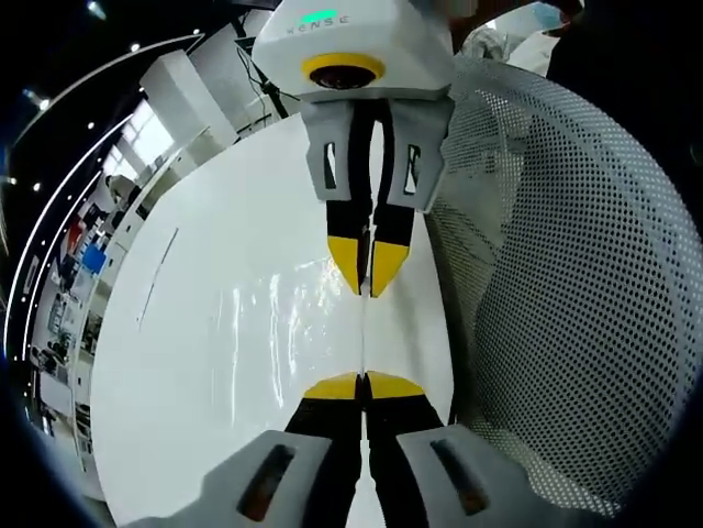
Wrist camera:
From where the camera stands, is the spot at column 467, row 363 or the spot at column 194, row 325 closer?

spot at column 467, row 363

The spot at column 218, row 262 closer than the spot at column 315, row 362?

No.

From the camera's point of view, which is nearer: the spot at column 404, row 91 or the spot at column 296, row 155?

spot at column 404, row 91

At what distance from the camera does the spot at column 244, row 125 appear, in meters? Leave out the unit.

3.819

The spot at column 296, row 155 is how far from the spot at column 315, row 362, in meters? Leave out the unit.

0.406

